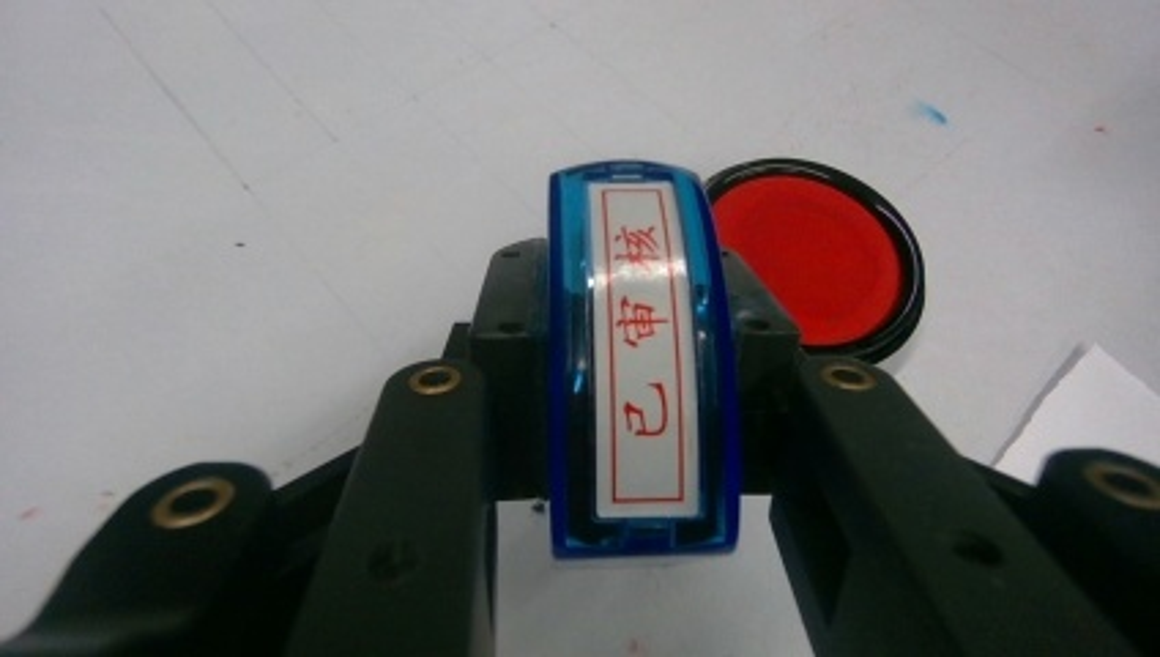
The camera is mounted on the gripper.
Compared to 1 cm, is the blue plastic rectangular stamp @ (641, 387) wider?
Yes
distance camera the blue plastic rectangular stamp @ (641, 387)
It's 8.1 cm away.
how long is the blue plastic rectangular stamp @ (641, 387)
I'd say 5.9 cm.
